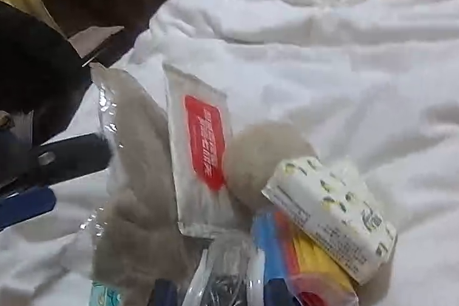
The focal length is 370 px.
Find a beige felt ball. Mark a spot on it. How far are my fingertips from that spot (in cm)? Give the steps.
Where the fingertips would meet: at (223, 294), depth ≈ 12.9 cm
Beige felt ball: at (261, 147), depth ≈ 24.6 cm
Forward = object depth − fingertip depth = 24.6 − 12.9 = 11.7 cm
Right of the fingertips ≈ 2.6 cm
Down from the fingertips ≈ -6.6 cm
Distance = √(forward² + right² + down²) = √(11.7² + 2.6² + (-6.6)²) = 13.7 cm
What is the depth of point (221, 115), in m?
0.307
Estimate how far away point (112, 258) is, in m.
0.190
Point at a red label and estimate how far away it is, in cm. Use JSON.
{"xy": [207, 144], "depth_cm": 27.7}
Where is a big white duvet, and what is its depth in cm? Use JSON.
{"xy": [450, 56], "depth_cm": 26.4}
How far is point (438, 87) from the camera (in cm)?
24.0
